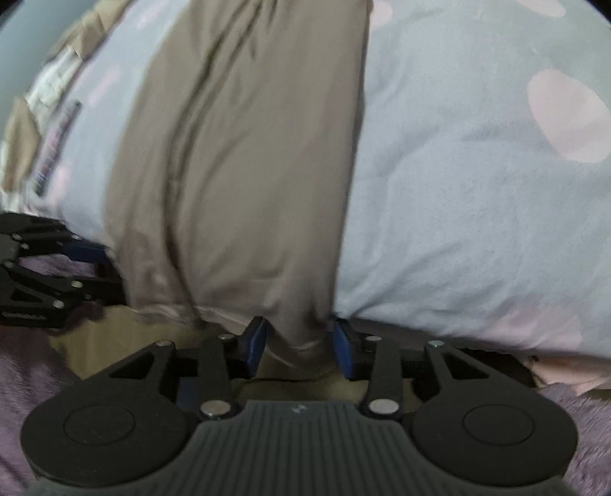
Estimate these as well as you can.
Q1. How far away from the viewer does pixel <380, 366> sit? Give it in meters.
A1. 0.077

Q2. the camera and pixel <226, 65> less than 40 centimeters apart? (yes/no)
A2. yes

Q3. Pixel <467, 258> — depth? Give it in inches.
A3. 4.4

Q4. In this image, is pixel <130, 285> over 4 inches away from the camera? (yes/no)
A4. yes

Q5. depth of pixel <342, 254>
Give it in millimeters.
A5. 132

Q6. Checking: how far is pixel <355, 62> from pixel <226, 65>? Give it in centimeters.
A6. 9.9

